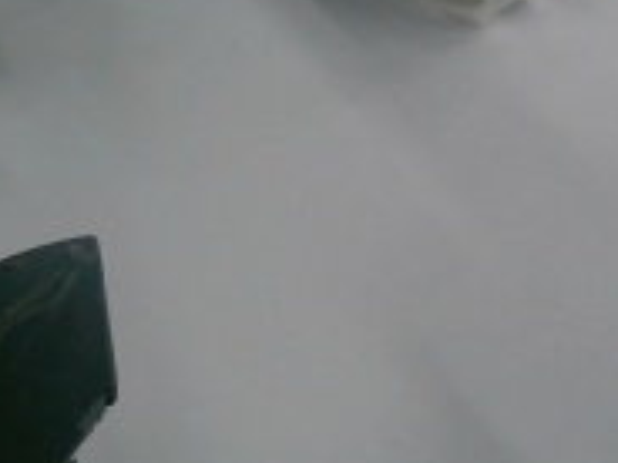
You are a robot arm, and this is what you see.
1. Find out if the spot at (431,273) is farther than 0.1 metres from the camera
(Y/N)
Y
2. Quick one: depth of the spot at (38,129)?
It's about 0.296 metres away.
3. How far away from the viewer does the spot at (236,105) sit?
Depth: 0.279 metres.
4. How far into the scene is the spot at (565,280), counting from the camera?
The spot at (565,280) sits about 0.207 metres away.
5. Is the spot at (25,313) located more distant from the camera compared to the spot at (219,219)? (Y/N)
N
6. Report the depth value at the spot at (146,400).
That's 0.220 metres.
